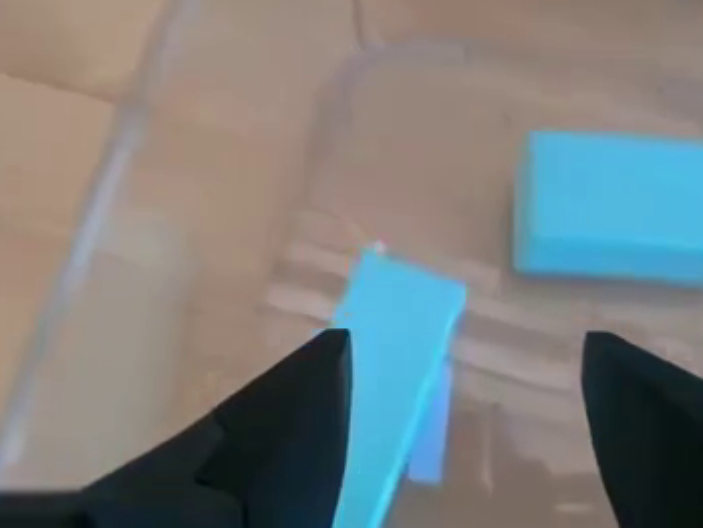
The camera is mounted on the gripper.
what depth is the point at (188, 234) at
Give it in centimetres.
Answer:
Roughly 20.0 centimetres.
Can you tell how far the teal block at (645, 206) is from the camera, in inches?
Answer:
I'd say 6.4 inches.
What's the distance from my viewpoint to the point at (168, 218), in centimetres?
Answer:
20.2 centimetres.
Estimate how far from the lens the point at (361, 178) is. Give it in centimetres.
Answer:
20.0 centimetres, roughly.
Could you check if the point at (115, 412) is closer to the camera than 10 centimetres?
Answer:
Nope
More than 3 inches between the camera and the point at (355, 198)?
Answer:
Yep
